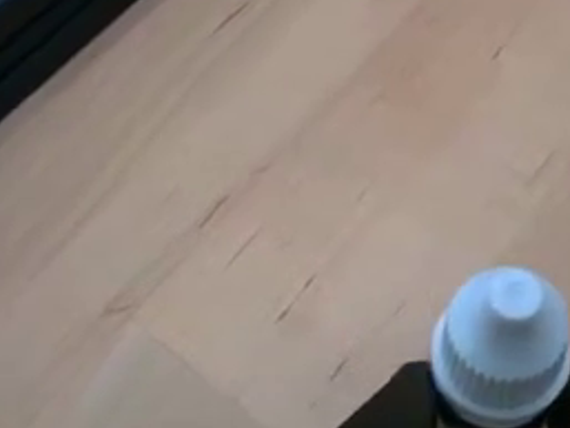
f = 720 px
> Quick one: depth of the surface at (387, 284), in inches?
4.9 in
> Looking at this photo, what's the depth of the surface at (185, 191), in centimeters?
14.0 cm
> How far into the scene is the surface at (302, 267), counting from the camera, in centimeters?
12.8 cm
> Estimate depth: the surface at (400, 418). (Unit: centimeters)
7.9 cm
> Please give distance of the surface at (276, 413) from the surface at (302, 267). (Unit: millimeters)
26 mm
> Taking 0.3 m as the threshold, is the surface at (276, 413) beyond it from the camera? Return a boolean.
false
